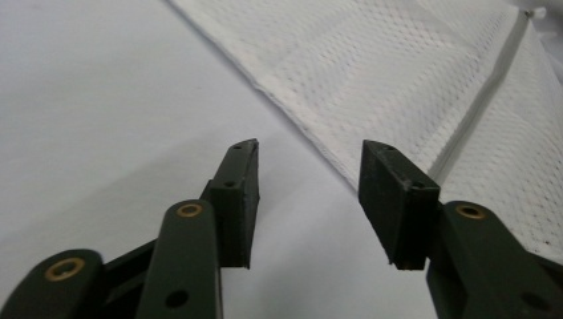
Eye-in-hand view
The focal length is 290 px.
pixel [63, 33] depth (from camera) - 13.7 cm.
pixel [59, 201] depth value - 11.0 cm.
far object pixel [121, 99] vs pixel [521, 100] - Pixel [521, 100].
